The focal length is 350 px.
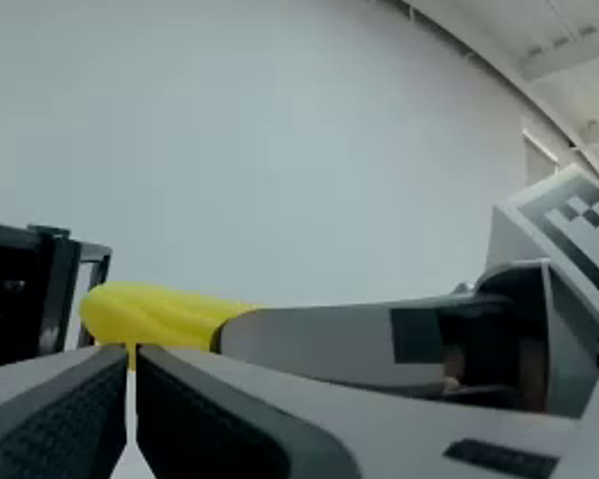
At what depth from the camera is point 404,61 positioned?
207.4 cm

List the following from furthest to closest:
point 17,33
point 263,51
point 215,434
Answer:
point 263,51 → point 17,33 → point 215,434

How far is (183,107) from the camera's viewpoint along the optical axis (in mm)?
1235

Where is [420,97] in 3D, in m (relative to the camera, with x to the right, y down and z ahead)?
(0.768, -0.800, 2.138)

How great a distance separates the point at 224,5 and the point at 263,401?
5.517 feet

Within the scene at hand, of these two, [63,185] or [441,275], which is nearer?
[63,185]

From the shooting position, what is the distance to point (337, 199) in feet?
5.586

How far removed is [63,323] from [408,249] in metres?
1.803

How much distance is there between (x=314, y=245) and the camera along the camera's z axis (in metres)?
1.622

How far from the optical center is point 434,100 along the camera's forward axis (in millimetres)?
2228

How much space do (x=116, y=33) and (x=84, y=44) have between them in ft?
0.473

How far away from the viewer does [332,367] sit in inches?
4.87

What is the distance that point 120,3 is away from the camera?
3.475ft

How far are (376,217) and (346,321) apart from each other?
1.771 meters

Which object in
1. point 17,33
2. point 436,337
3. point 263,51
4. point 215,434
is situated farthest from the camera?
point 263,51

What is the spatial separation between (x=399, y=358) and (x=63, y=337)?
1.801 feet

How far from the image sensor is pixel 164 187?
1.202 metres

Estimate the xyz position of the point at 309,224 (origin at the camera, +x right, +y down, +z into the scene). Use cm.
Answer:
(4.5, -6.4, 160.5)

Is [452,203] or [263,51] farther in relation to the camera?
[452,203]

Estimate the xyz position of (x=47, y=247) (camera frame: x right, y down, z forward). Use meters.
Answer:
(-0.400, 0.029, 0.471)

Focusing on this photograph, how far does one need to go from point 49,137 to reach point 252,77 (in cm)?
89.9

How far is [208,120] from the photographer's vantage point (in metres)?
1.302

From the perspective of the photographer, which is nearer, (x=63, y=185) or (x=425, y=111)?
(x=63, y=185)
